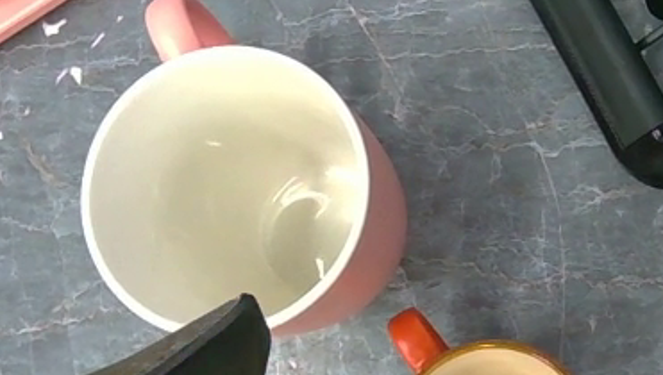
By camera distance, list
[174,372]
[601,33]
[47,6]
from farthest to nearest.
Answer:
1. [47,6]
2. [601,33]
3. [174,372]

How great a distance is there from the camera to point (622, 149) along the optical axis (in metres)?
0.274

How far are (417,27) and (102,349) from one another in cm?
18.5

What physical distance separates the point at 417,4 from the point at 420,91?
0.038 metres

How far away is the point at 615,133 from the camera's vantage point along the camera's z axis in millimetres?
275

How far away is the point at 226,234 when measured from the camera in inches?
11.44

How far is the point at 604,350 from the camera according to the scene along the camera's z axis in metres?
0.278

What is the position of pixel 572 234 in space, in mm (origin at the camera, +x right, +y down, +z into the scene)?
(94, 18, 290)

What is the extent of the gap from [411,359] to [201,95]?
10.5 centimetres

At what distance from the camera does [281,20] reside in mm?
341

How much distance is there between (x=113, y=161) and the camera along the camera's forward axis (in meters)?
0.236

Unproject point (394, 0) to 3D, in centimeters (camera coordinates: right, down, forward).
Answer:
(2.7, -7.8, 32.9)

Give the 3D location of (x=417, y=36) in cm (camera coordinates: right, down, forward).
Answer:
(3.7, -6.2, 32.3)

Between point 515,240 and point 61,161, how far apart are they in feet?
0.644

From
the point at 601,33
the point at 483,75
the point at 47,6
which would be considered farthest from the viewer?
the point at 47,6

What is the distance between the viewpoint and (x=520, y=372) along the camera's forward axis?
258 millimetres

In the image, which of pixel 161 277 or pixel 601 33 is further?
pixel 601 33

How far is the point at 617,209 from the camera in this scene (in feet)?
0.940

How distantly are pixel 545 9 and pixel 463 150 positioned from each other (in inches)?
2.51

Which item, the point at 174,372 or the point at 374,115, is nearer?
the point at 174,372

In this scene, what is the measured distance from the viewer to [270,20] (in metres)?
0.343

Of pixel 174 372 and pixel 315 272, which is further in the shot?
pixel 315 272

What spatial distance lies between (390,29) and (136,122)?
0.422 feet
